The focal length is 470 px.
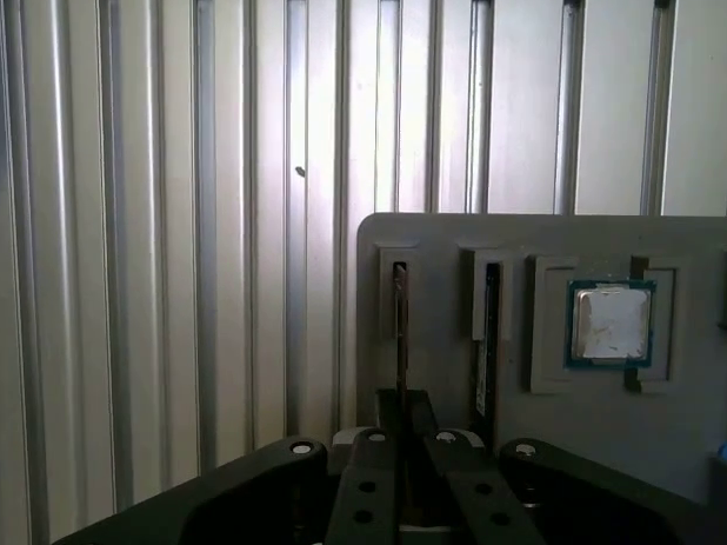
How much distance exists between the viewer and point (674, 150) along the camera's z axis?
0.665 ft

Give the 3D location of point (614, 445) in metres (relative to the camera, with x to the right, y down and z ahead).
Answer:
(0.113, 0.078, 0.205)

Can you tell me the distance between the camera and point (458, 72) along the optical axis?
7.89 inches

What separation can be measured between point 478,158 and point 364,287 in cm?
7.5

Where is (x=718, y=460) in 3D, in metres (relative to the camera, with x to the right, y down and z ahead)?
(0.158, 0.084, 0.202)

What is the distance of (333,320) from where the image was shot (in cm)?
20.8

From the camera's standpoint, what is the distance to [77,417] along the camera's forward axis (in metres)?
0.211

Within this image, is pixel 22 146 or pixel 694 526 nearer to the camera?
pixel 694 526

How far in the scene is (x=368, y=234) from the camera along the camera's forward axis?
198 millimetres

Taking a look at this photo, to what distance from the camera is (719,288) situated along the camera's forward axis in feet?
0.654

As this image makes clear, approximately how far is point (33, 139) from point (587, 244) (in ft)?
0.800

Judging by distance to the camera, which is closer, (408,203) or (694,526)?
(694,526)

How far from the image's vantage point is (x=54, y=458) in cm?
21.3

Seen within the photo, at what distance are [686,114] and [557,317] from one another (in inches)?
4.24

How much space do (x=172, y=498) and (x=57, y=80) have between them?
0.193 meters

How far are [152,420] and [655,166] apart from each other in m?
0.254

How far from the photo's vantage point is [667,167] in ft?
0.666

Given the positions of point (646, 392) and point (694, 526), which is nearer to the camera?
point (694, 526)

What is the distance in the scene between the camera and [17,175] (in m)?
0.203

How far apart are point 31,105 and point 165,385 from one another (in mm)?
135

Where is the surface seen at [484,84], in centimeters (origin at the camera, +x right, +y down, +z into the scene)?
(5.2, -8.1, 20.1)
